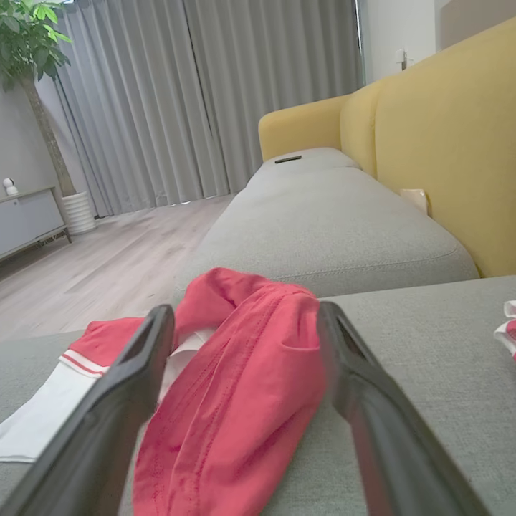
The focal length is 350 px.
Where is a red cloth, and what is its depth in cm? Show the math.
Location: (244, 395)
Edge pixels: (171, 387), (307, 423)
Size in the image = √((307 - 171)² + (423 - 387)²) = 141 px
True size ≈ 9.0 cm
Distance = focal length × true size / size in the image = 350 × 9.0 / 141 = 22.3 cm
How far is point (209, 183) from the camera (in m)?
3.79
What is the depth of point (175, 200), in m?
3.91
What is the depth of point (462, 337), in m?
0.30
